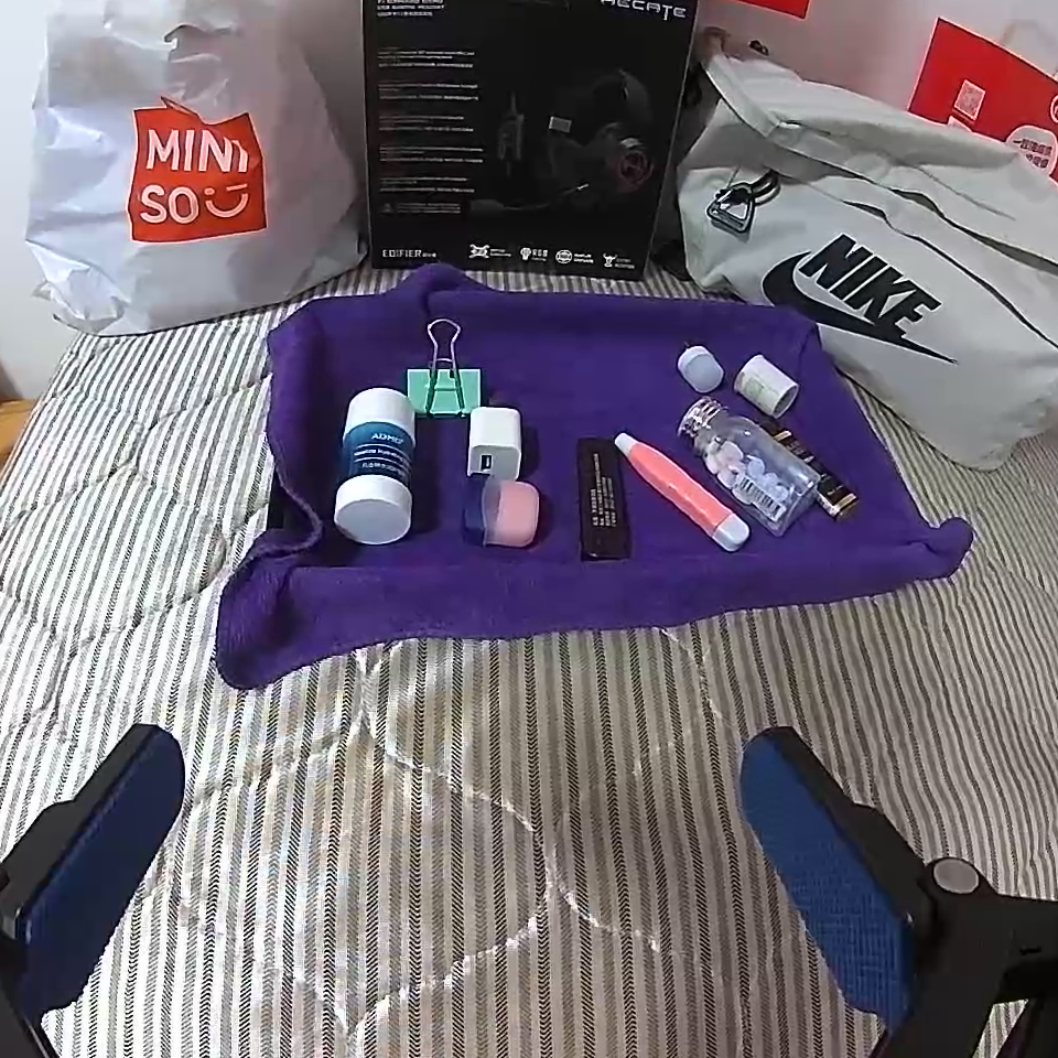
How wide should I open the fingers to get around the blue-labelled white bottle seen at (371, 513)?
=> 3.3 centimeters
The teal binder clip seen at (439, 388) is how far from the camera?
=> 37.4 centimeters
The purple towel seen at (585, 363) — depth?
=> 41.2 centimeters
Based on this photo, what's the distance between the blue-labelled white bottle seen at (371, 513) and the purple towel seen at (585, 363)?
=> 18.7 centimeters
Tell me how far into the scene the blue-labelled white bottle seen at (371, 513) sits, measured from the camera.
=> 30.6 centimeters
